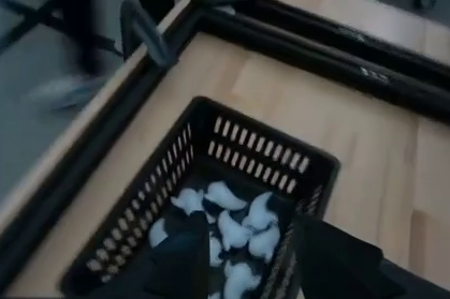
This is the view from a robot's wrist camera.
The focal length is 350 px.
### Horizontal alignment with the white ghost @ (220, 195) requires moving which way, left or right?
left

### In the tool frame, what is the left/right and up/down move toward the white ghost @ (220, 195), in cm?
1.7 left, then 5.2 down

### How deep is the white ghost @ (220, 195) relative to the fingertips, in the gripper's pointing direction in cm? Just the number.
14.3

